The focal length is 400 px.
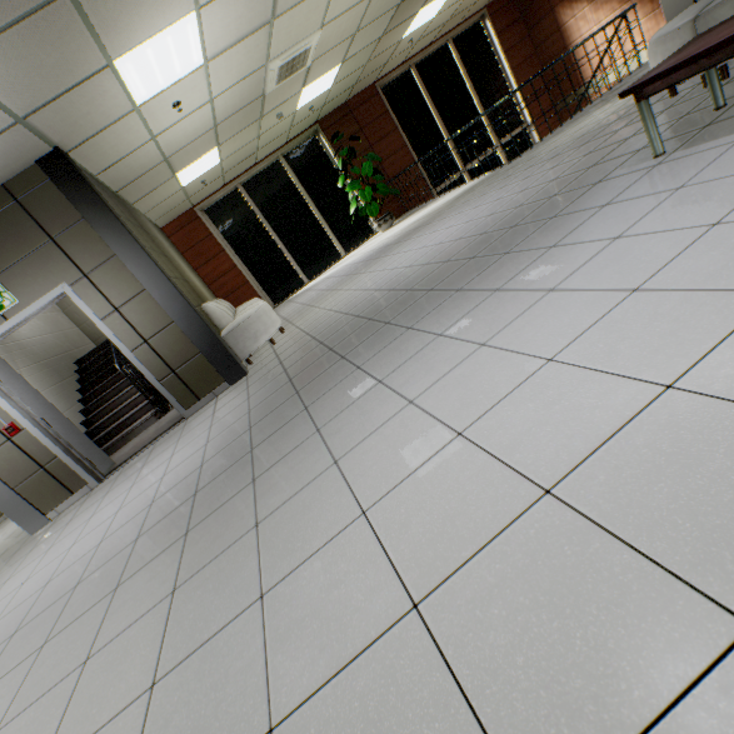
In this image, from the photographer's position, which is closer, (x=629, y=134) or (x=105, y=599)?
(x=105, y=599)

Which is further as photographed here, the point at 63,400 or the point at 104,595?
the point at 63,400

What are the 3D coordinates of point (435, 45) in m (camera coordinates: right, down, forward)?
(1.92, -9.00, 11.52)

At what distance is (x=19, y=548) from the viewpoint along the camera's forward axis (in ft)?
16.0

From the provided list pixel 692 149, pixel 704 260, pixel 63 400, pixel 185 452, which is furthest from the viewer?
pixel 63 400

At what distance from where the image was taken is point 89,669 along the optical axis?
177 cm

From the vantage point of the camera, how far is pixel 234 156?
8.98 m

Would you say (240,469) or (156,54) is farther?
(156,54)

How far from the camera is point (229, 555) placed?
1886mm

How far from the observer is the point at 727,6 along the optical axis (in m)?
3.35

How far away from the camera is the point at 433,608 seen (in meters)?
1.07

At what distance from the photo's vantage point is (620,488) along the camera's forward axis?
1.05 metres

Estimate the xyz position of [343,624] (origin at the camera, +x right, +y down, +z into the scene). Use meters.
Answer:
(-0.07, 0.78, 1.19)

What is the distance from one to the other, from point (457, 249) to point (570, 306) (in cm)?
256

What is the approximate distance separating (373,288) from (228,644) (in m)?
4.45

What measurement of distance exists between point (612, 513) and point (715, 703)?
1.33ft

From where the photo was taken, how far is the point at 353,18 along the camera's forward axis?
6.58 m

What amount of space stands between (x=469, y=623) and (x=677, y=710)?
1.37ft

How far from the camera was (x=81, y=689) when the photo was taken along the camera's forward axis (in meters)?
1.68

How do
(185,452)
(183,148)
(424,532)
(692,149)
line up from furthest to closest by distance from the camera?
(183,148) > (185,452) > (692,149) > (424,532)

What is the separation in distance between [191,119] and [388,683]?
23.7 ft

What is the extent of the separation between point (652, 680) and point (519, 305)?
1872 millimetres

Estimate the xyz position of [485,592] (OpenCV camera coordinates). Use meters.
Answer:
(0.31, 0.58, 1.02)
